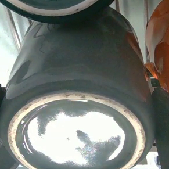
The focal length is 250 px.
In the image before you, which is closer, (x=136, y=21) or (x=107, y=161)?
(x=107, y=161)

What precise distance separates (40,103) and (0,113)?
25 millimetres

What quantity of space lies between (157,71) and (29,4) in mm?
101

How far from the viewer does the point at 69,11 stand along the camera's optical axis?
0.385ft

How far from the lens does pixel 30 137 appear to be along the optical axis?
0.122 m

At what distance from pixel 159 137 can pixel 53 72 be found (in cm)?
6.4

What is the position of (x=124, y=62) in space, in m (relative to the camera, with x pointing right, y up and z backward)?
(0.019, 0.010, -0.121)

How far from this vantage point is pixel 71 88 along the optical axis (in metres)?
0.105

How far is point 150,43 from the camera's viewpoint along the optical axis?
0.192m

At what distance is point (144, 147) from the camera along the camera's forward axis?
12.2 centimetres

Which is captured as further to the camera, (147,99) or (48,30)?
(48,30)

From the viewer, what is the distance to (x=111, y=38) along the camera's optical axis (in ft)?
0.433

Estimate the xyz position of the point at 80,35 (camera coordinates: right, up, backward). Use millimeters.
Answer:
(-2, 26, -129)

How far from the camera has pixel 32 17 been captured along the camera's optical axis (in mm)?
124

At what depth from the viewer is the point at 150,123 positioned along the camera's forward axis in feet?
0.381

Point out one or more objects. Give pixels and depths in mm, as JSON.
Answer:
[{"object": "grey mug", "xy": [79, 91], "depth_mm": 105}]

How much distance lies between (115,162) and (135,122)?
29 mm

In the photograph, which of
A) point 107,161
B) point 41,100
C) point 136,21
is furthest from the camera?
point 136,21
